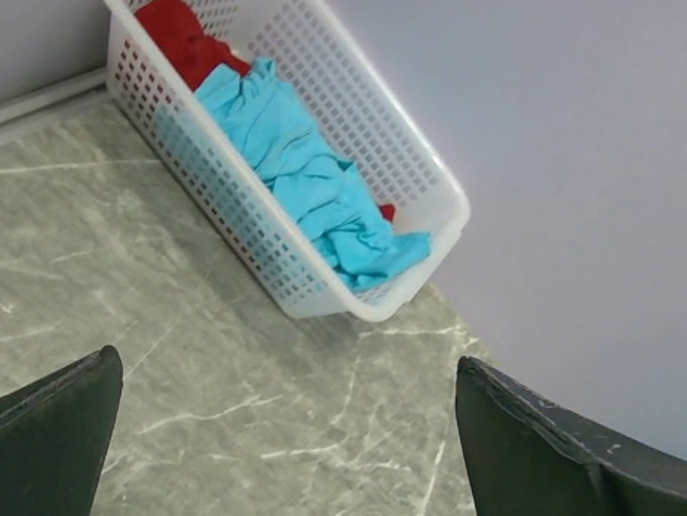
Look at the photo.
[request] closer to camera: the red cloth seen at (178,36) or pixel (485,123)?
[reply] The red cloth seen at (178,36)
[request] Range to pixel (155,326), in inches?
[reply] 17.2 inches
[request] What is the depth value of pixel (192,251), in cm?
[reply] 49.4 centimetres
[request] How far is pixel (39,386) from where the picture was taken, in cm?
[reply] 11.1 centimetres
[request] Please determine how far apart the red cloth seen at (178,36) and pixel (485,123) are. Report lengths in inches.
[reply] 12.1 inches
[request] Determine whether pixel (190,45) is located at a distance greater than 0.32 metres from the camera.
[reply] Yep
